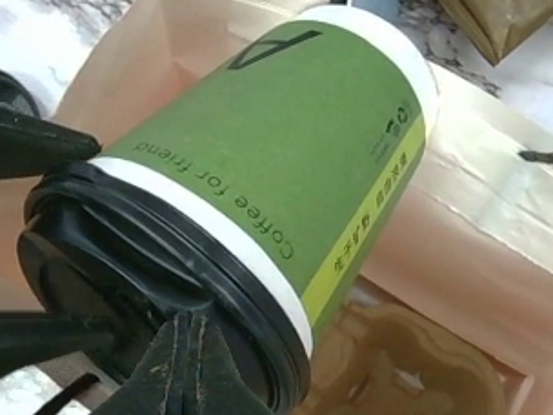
Along the camera's viewing axis, the surface at (64, 312) is 0.186 meters out.
Looking through the camera, the surface at (204, 292) is about 0.152 meters away.
Measured from the camera, the closer of the surface at (106, 237) and the surface at (28, 162) is the surface at (106, 237).
